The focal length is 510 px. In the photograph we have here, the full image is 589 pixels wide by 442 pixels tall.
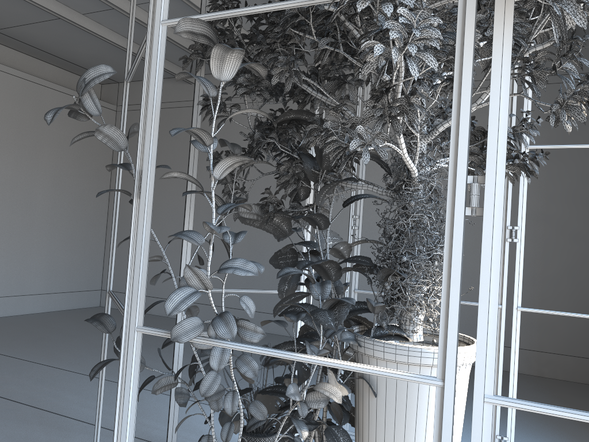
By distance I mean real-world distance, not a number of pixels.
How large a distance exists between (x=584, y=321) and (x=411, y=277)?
5.21 metres

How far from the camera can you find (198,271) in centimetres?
158

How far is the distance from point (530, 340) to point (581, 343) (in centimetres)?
57

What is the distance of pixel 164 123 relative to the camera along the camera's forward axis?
9.35 m

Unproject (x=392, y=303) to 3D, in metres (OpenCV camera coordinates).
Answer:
(0.46, 0.38, 2.38)

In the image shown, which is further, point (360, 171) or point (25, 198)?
point (25, 198)

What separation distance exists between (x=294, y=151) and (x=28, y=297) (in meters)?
7.37

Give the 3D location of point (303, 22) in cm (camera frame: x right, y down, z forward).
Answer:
(4, -88, 227)

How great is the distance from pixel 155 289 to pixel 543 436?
6.74 m

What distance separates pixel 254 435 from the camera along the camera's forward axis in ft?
9.34

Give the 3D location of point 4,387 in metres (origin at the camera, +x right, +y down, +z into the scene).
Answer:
(-2.61, 1.50, 4.58)

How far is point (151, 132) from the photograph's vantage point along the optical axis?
1853 mm

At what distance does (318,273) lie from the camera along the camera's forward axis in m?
2.51

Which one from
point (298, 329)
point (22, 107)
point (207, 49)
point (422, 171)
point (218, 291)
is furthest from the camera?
point (22, 107)

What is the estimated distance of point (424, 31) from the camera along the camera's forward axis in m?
1.44

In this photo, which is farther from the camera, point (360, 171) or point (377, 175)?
point (377, 175)

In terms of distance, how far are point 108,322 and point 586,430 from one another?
4.33 m

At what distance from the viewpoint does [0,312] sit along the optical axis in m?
7.93

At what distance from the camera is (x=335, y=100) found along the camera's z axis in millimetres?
2426

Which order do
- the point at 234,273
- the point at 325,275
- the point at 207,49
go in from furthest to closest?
the point at 207,49
the point at 325,275
the point at 234,273

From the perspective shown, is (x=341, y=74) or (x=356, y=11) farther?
(x=341, y=74)

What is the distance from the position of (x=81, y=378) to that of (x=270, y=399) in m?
3.29

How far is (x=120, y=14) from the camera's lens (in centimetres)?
674
